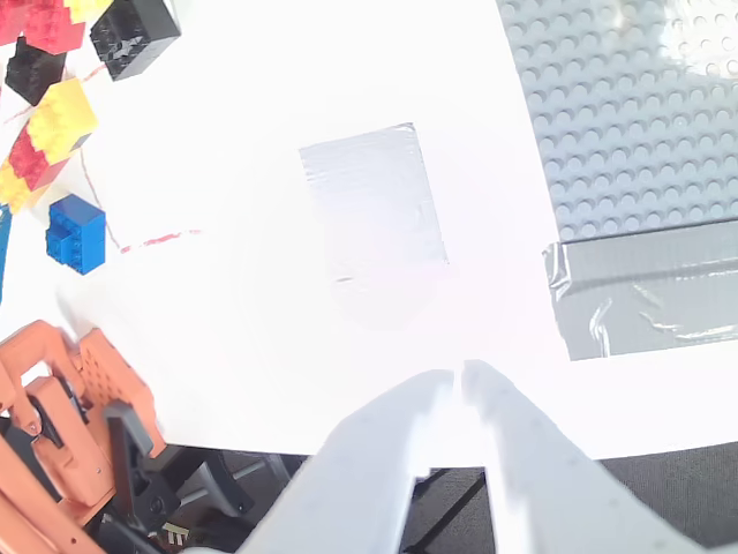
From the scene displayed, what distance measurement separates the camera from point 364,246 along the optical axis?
0.255 meters

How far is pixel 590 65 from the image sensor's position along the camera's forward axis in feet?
0.630

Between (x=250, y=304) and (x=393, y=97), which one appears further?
(x=250, y=304)

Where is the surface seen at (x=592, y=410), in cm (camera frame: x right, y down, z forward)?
(7.8, 6.5, 24.4)

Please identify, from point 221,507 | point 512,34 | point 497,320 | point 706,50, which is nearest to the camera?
point 706,50

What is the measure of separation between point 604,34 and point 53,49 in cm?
24.6

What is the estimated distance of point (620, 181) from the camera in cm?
20.4

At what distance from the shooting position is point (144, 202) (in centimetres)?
29.4

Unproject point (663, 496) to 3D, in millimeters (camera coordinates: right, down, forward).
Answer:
(502, 472, 1033)

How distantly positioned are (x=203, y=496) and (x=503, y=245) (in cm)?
40.9

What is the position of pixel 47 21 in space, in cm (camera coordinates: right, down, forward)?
(-17.7, -11.5, 23.9)

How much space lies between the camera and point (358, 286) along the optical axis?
0.264 m

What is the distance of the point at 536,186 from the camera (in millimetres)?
218

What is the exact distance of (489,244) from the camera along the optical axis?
234mm

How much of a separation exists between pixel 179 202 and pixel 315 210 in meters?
0.077

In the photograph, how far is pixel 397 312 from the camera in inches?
10.27

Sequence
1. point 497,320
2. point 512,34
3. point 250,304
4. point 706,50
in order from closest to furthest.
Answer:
point 706,50 → point 512,34 → point 497,320 → point 250,304

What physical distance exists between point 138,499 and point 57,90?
240 mm

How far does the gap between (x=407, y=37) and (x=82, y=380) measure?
0.290 meters

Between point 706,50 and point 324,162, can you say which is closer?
point 706,50

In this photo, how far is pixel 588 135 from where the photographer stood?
0.202 meters

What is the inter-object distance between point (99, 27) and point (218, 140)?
0.263ft

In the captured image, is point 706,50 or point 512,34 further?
point 512,34
